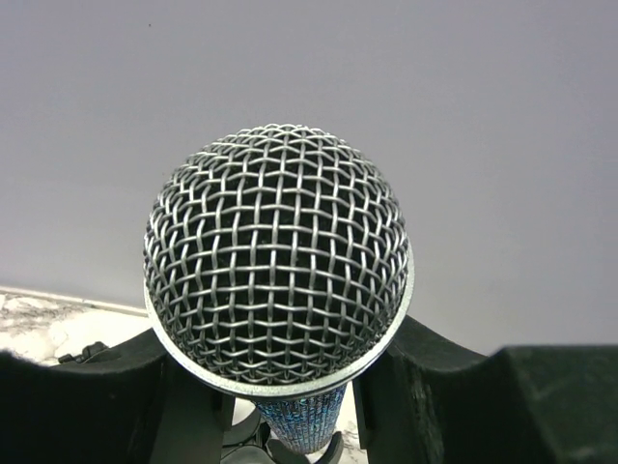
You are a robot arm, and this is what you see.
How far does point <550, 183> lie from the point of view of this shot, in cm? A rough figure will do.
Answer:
29 centimeters
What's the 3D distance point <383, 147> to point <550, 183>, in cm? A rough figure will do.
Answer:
13 centimeters
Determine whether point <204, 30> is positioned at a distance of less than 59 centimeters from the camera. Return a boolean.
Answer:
true
